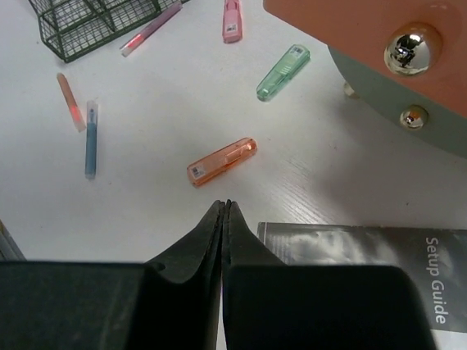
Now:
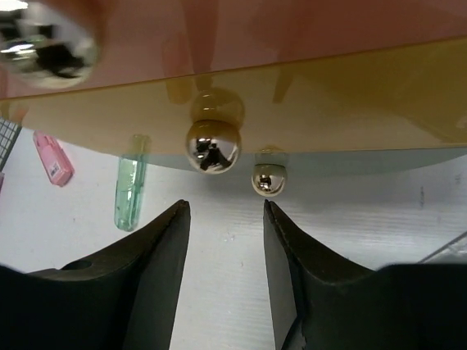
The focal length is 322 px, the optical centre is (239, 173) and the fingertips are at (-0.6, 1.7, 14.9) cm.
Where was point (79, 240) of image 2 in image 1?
[217, 84]
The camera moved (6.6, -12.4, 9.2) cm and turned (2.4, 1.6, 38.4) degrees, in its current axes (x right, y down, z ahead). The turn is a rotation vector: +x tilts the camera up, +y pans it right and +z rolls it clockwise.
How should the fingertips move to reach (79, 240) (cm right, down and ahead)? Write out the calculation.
Match in image 1: (217, 84)
Lens distortion: small
With the camera's turn undone = (217, 84) rotated by (-2.4, -1.6, -38.4) degrees = (163, 133)
Parallax in y = 133 - 240 = -107 px
Pixels from centre = 133 - 173 = -40 px
Depth = (focal length × move down - pixels from centre × move ahead) / parallax = (322 × (-12.4) - (-40) × 9.2) / (-107) = (-3992.8 - (-368)) / (-107) = -3624.8 / (-107) = 33.9 cm
Right of the camera ≈ -17.1 cm
Down from the camera ≈ 7.1 cm
Offset = (right, down, depth) - fingertips = (-17.1, 7.1, 33.9) - (-0.6, 1.7, 14.9) = (-16.5, 5.4, 19.0) cm
Would closing now pinch that exact spot? no
